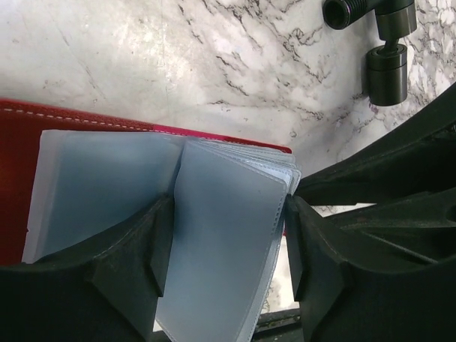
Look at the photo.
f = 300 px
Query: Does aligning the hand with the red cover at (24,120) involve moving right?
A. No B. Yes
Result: A. No
